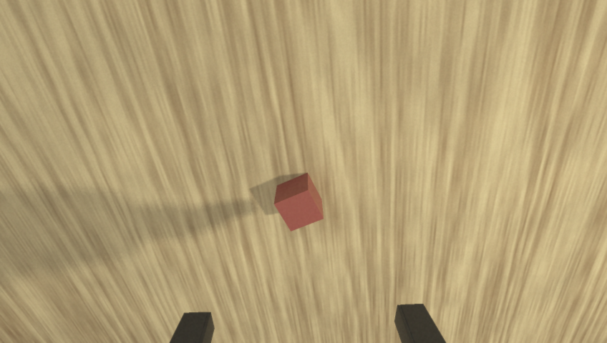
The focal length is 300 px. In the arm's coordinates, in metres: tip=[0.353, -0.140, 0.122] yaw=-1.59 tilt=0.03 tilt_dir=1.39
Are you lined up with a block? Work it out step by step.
Block: pixel (298, 202)
Spot straight below the gripper: (304, 208)
Offset right in the picture ≈ -0.003 m
Offset up in the picture ≈ 0.005 m
Picture right, in the arm's axes = (cos(yaw), sin(yaw)) = (cos(-1.59), sin(-1.59)) = (-0.019, -1.000)
Picture up, in the arm's axes = (-sin(yaw), cos(yaw)) = (1.000, -0.019)
Move = offset right × picture right + offset up × picture up = -0.003 × (-0.019, -1.000) + 0.005 × (1.000, -0.019) = (0.005, 0.003) m
Goal = tip + move = (0.353, -0.140) + (0.005, 0.003) = (0.358, -0.137) m
Length of the move = √(0.005² + 0.003²) = 0.006 m
Lined up (within 0.02 m)? 0.006 < 0.02, so yes
